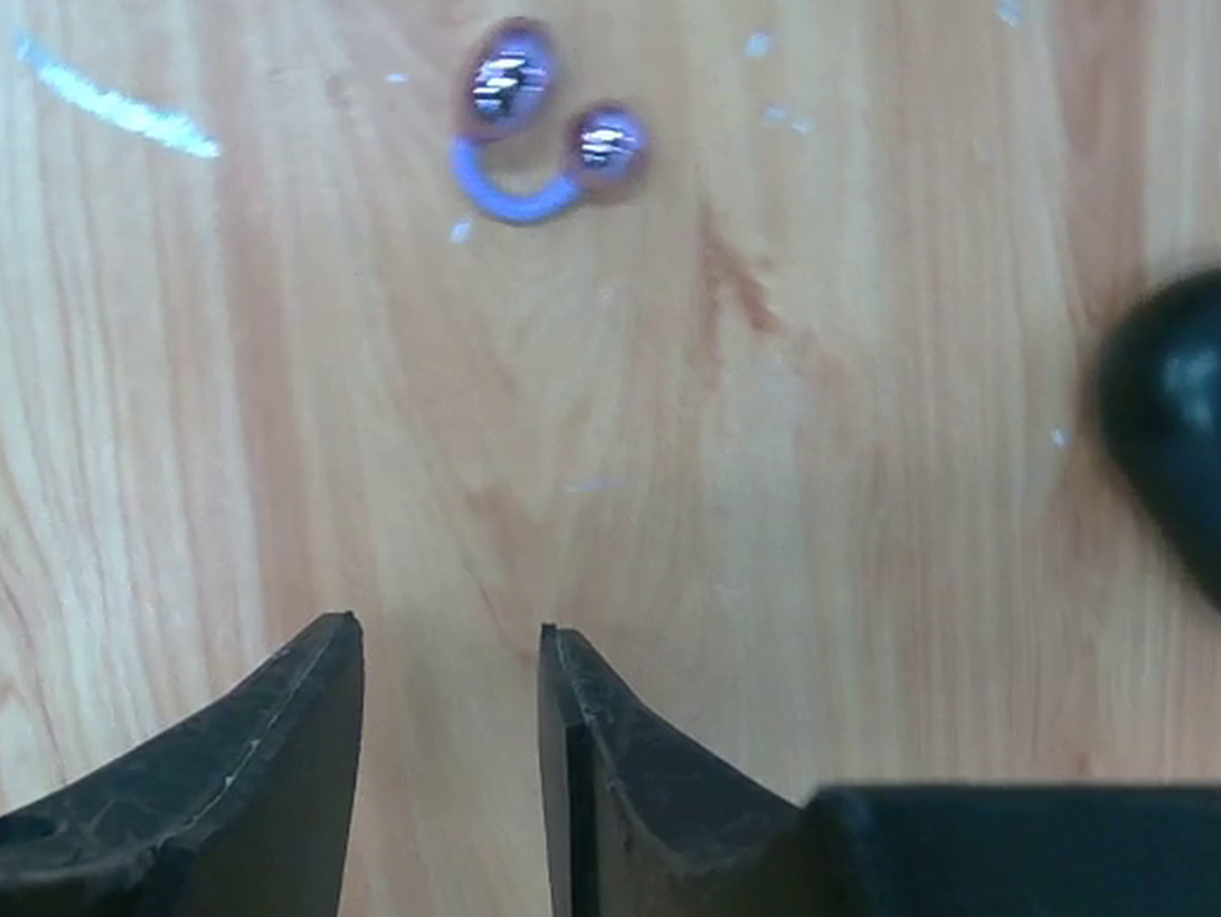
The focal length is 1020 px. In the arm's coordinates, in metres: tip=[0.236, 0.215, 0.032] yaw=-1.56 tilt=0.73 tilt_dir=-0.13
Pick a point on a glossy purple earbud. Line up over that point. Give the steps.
Glossy purple earbud: pixel (514, 72)
Spot straight below the gripper: (436, 609)
Error right in the image ≈ 0.013 m
Error up in the image ≈ 0.084 m
Image right, in the arm's axes = (cos(yaw), sin(yaw)) = (cos(-1.56), sin(-1.56)) = (0.011, -1.000)
Image up, in the arm's axes = (-sin(yaw), cos(yaw)) = (1.000, 0.011)
Move = error right · image right + error up · image up = 0.013 · (0.011, -1.000) + 0.084 · (1.000, 0.011) = (0.084, -0.012) m
New position = tip + move = (0.236, 0.215) + (0.084, -0.012) = (0.320, 0.203) m
Length of the move = √(0.084² + (-0.012)²) = 0.085 m
Lined up before moving (within 0.02 m)? 0.085 ≥ 0.02, so no
